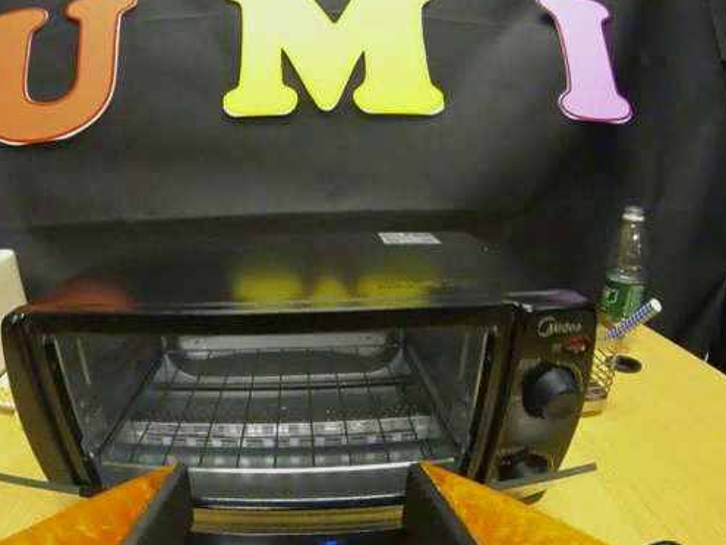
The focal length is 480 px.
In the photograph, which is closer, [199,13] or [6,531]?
[6,531]

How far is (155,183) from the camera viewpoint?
1.939ft

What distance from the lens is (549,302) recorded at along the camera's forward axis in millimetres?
214

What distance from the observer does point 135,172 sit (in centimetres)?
58.2

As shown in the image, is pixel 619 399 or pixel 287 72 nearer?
pixel 619 399

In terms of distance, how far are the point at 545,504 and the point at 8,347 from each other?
346 millimetres

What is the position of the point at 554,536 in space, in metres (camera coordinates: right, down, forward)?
(0.051, 0.074, 0.093)

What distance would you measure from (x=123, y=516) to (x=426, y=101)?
662 mm

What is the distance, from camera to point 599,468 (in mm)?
296

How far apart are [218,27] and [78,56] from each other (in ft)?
0.713

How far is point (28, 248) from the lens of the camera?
572 mm

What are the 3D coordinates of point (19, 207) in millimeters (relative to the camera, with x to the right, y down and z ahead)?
(-507, -118, 556)

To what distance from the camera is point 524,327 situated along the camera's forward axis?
0.211 m

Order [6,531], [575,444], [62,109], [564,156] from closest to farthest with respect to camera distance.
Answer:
[6,531], [575,444], [62,109], [564,156]

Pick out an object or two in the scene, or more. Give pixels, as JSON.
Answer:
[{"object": "electric oven", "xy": [284, 396]}]

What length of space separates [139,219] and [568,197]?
2.147 feet

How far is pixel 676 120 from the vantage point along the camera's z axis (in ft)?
2.253

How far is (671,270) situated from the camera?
0.751 m
